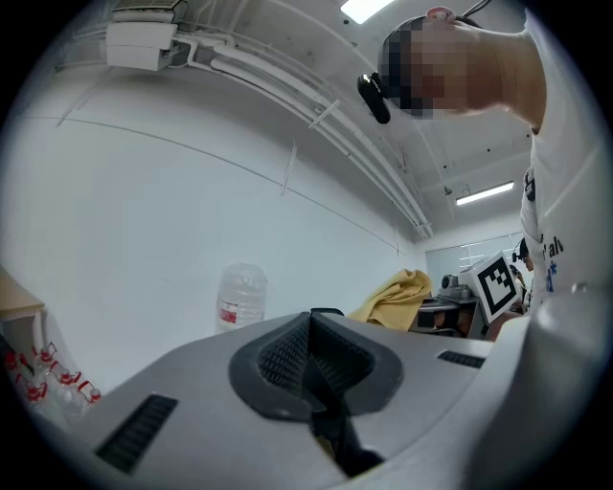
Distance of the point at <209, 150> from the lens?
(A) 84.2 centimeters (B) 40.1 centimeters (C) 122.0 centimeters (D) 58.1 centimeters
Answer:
A
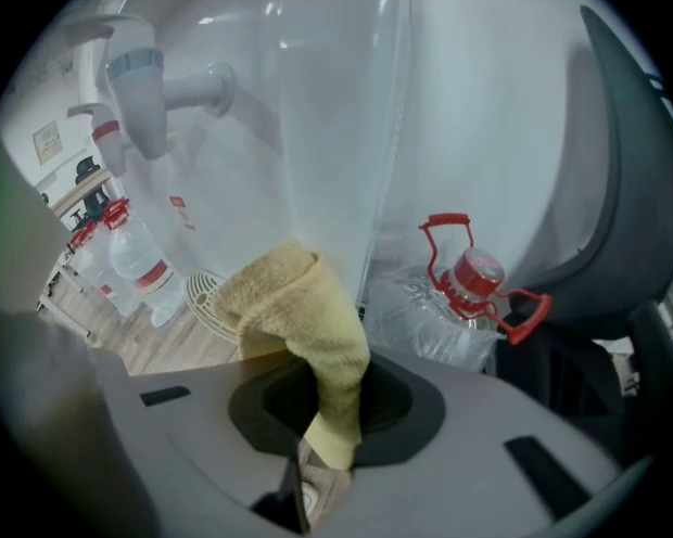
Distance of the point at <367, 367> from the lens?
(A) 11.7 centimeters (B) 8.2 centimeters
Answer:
B
